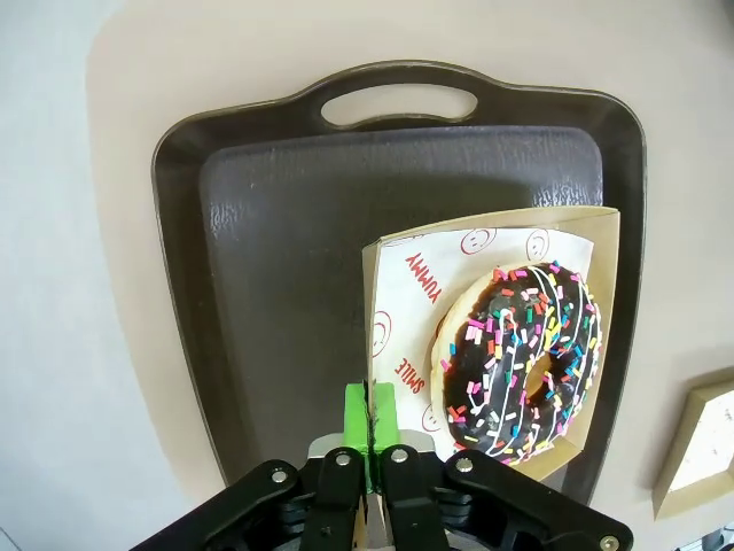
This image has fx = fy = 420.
Prompt: Where along the depth axis is the spot at pixel (126, 332), counting from the camera?
Response: 0.275 metres

Prompt: distance from camera to the spot at pixel (195, 70)?
Response: 0.221 metres

Prompt: What's the depth to the spot at pixel (359, 309)?
Response: 0.254 metres

Prompt: Could you estimate how far the spot at pixel (241, 342) is from the camera?
Response: 0.266 metres

Prompt: Find the depth of the spot at pixel (556, 53).
Response: 0.206 metres

Prompt: So how far is the spot at pixel (556, 53) from the spot at pixel (126, 332)?
Response: 0.350 metres

